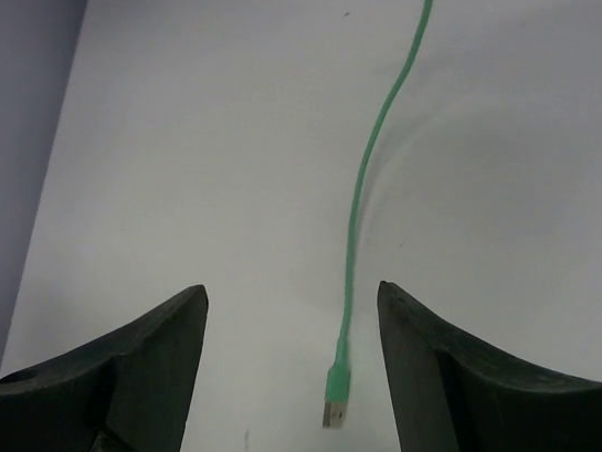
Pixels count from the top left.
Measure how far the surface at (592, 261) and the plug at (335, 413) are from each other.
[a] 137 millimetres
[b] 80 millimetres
a
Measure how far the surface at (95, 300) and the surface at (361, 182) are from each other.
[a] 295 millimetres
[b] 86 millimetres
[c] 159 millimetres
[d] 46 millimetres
a
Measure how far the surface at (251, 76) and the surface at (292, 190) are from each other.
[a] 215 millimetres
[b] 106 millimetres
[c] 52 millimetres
b
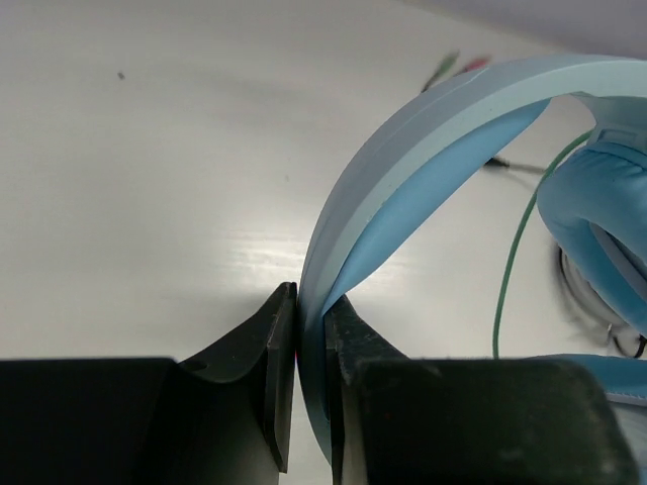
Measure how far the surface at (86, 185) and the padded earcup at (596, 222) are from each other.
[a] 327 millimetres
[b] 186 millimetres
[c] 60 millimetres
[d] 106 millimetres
a
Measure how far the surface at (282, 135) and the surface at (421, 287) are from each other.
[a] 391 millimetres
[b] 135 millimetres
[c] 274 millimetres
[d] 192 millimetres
d
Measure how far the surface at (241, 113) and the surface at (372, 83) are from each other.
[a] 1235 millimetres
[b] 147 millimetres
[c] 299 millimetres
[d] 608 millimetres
b
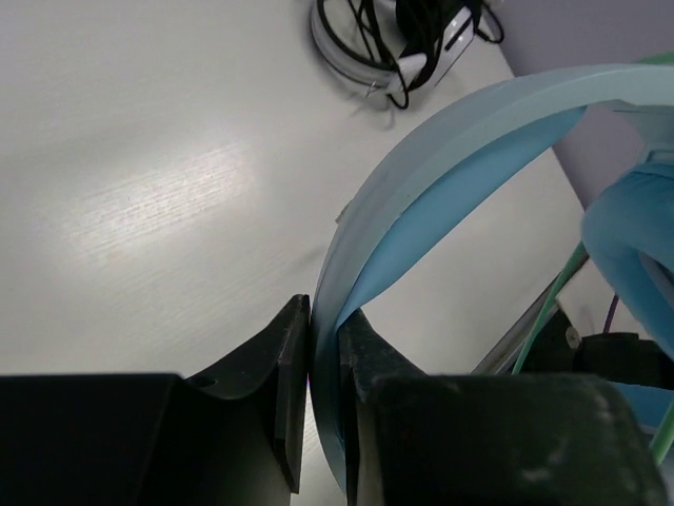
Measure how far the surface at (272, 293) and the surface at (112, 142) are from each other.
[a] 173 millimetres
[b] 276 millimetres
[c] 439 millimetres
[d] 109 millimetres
a
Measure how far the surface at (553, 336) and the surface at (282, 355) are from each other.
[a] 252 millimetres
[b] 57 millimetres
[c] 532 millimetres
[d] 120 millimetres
c
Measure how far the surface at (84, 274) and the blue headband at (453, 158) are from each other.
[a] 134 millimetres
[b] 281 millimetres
b
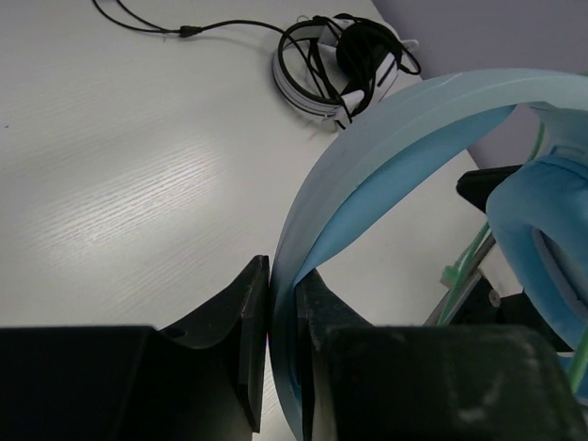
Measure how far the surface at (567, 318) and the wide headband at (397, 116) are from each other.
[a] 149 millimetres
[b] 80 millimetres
a
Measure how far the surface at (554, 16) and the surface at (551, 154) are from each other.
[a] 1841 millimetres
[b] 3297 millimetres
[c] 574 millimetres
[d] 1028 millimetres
c
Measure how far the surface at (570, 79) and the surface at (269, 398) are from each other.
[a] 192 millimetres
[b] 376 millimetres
b
